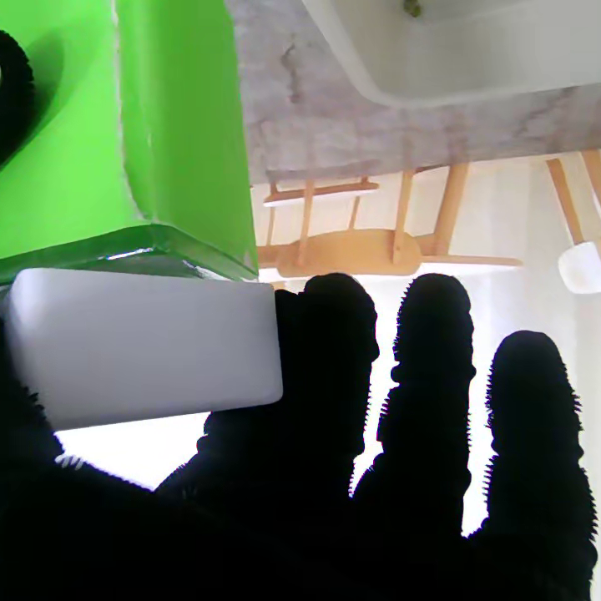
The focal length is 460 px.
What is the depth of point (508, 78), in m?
0.240
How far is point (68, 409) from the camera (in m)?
0.074
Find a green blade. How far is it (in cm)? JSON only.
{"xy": [103, 126], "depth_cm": 9.6}
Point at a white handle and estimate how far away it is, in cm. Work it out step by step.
Position in the image: (145, 351)
Edges: (12, 354), (276, 321)
Apparent size = sqrt((276 - 12)^2 + (354 - 321)^2) = 266 px
Real size ≈ 4.9 cm
Depth = focal length * real size / apparent size = 460 * 4.9 / 266 = 8.5 cm
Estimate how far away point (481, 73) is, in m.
0.245
